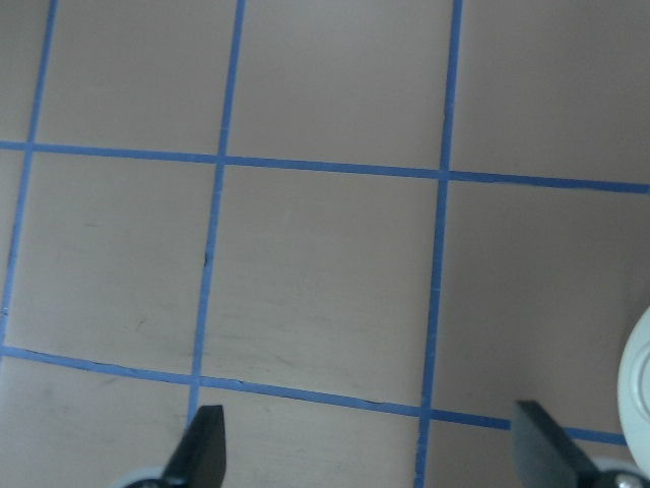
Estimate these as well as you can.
dist pixel 188,299 to pixel 625,238 (inches)	17.5
pixel 547,280 z-depth (inches)	18.0
direct distance pixel 538,115–pixel 536,209 (inches)	3.8
viewer distance to pixel 454,295 (inches)	18.4
pixel 538,115 depth (from camera) (inches)	18.6
